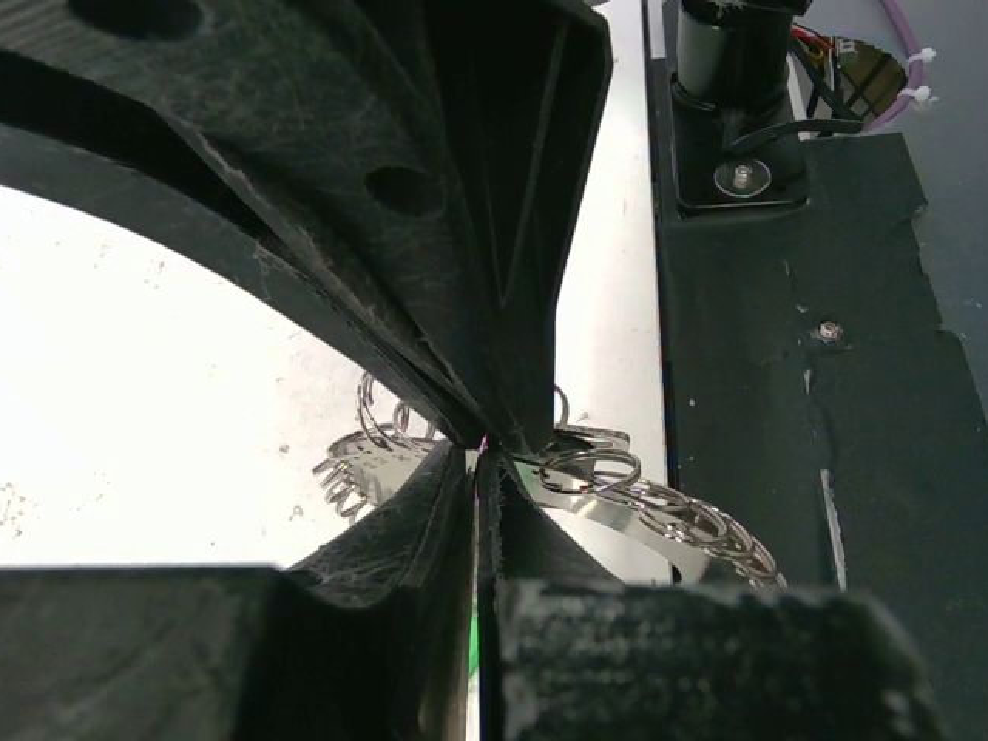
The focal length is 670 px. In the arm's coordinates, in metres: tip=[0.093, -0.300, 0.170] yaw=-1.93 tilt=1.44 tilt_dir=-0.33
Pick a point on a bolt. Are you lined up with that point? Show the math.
Bolt: pixel (831, 331)
Going straight down, the gripper lands at: (475, 454)
Offset right in the picture: about 0.140 m
Offset up in the picture: about 0.128 m
Picture right, in the arm's axes = (cos(yaw), sin(yaw)) = (cos(-1.93), sin(-1.93)) = (-0.352, -0.936)
Picture up, in the arm's axes = (-sin(yaw), cos(yaw)) = (0.936, -0.352)
Move = offset right * picture right + offset up * picture up = 0.140 * (-0.352, -0.936) + 0.128 * (0.936, -0.352) = (0.071, -0.176) m
Goal = tip + move = (0.093, -0.300) + (0.071, -0.176) = (0.164, -0.476) m
Length of the move = sqrt(0.071^2 + (-0.176)^2) = 0.190 m
Lined up (within 0.02 m)? 0.190 >= 0.02, so no
